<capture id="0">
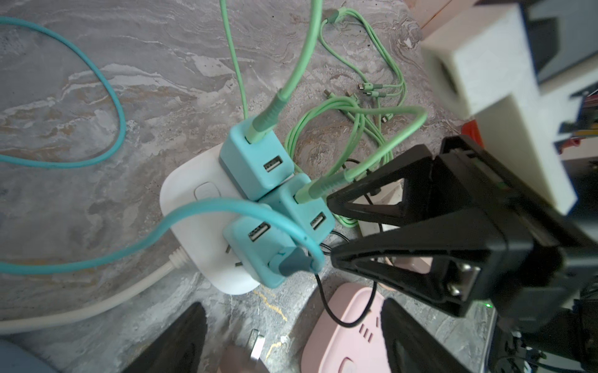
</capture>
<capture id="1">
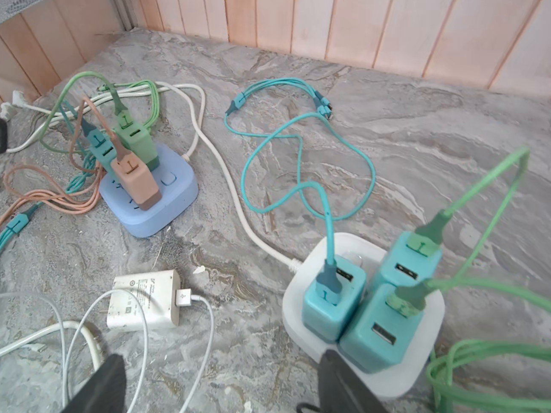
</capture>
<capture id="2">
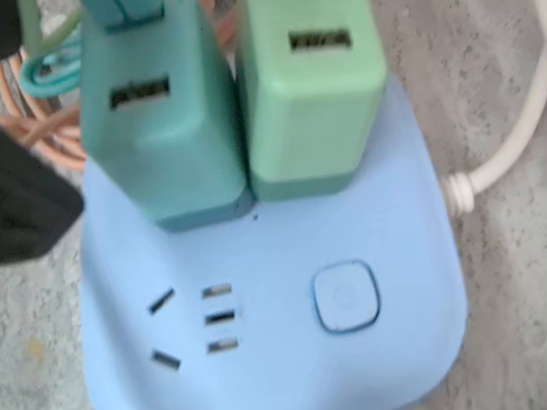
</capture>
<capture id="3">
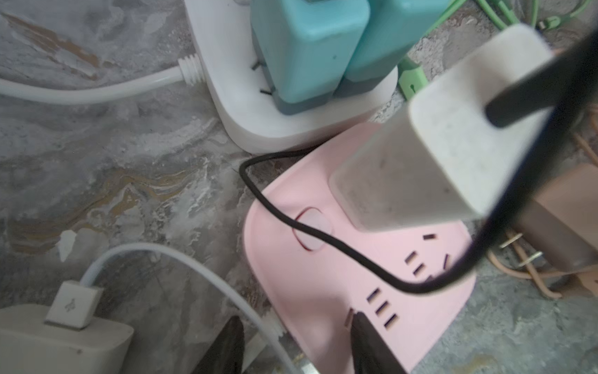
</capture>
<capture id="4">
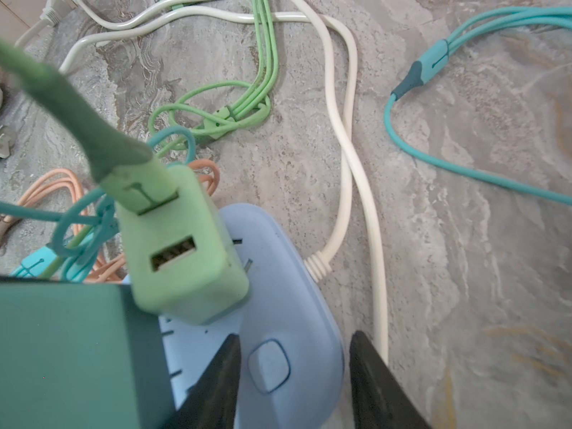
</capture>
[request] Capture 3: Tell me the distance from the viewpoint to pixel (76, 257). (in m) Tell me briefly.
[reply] 0.104 metres, roughly.
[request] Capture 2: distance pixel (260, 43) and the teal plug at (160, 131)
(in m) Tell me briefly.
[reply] About 0.025 metres, straight-line.
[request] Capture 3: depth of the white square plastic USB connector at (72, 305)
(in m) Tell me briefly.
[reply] 0.089 metres.
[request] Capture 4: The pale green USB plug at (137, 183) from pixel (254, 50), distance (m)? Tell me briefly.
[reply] About 0.186 metres.
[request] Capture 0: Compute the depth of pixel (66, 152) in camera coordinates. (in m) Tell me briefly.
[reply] Somewhere near 0.141 metres.
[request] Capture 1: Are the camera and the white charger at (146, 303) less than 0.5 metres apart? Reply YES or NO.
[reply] YES
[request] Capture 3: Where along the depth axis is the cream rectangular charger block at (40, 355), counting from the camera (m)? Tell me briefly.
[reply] Around 0.076 metres.
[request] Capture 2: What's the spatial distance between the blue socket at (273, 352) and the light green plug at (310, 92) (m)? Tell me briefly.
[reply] Just about 0.061 metres.
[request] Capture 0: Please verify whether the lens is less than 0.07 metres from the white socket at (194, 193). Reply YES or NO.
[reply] NO
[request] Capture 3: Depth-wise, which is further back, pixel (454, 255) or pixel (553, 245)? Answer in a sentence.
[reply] Pixel (553, 245) is further away.
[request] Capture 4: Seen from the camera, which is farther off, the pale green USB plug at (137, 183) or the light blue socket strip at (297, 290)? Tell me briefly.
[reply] Looks like the light blue socket strip.
